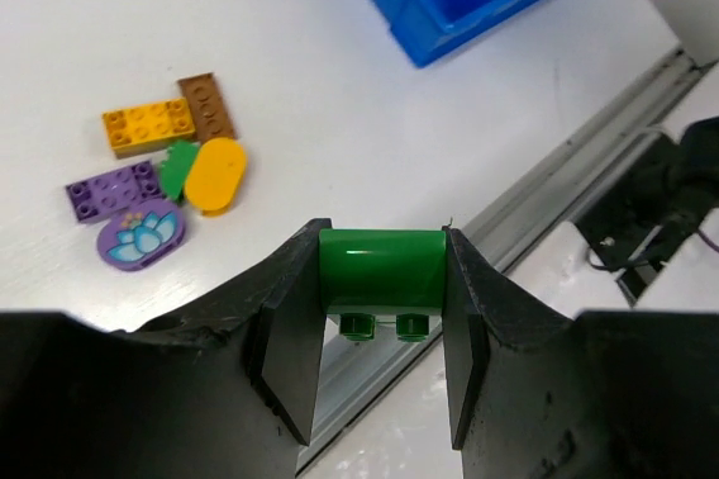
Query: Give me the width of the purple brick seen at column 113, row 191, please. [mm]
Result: It measures about 32 mm.
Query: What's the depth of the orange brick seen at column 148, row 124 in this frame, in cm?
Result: Looks like 39.6 cm.
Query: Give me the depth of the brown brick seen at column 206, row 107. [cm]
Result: Around 43.8 cm.
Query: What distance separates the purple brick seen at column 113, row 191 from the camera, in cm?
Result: I'd estimate 38.2 cm.
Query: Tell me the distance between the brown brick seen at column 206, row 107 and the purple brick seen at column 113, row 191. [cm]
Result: Estimated: 10.5 cm.
